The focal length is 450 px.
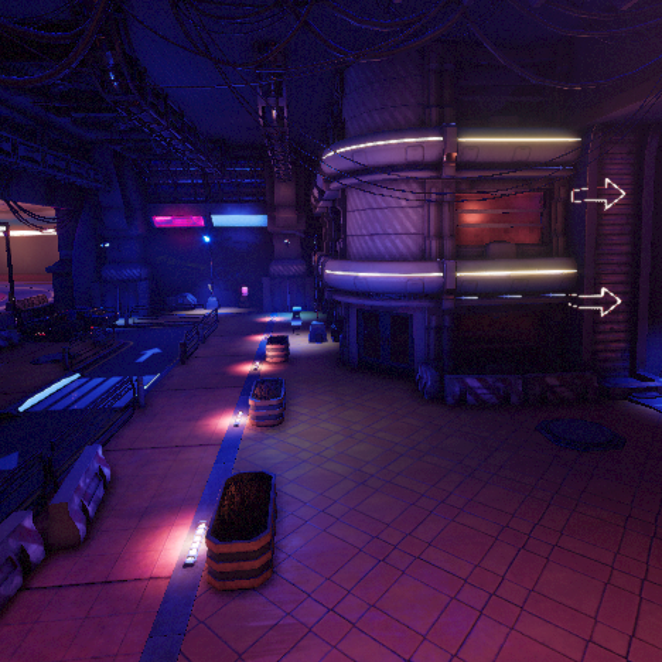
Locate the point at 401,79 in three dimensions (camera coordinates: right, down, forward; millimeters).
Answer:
(2572, -9209, 15607)

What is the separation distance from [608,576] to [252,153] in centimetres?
3264

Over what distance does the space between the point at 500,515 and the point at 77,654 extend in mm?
7287

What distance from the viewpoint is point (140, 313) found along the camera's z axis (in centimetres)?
3521

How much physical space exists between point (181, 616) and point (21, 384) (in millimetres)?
15705

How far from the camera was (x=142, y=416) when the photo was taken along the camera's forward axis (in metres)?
15.1

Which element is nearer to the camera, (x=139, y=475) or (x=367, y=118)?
(x=139, y=475)

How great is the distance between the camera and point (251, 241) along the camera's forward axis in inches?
1514

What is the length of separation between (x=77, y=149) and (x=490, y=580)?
35.3m

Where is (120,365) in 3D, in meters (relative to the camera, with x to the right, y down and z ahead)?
(-9.94, 1.51, 22.07)

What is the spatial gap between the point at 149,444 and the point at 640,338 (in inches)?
667

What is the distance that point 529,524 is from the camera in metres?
9.00

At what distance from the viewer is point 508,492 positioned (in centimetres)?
1006

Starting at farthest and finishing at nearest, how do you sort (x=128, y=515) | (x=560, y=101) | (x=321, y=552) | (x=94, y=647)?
(x=560, y=101) > (x=128, y=515) > (x=321, y=552) > (x=94, y=647)

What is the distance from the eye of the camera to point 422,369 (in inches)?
658

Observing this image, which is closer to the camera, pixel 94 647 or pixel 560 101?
pixel 94 647

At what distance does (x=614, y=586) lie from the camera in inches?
292

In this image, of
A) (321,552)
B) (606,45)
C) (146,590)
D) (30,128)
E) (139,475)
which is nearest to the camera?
(146,590)

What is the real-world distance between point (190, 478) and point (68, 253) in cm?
3268

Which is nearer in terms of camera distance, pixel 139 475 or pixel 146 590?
pixel 146 590

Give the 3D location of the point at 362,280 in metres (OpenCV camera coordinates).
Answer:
(1.22, -1.96, 16.83)

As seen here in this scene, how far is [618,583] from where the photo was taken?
7475 mm

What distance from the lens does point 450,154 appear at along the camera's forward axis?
15.0 m
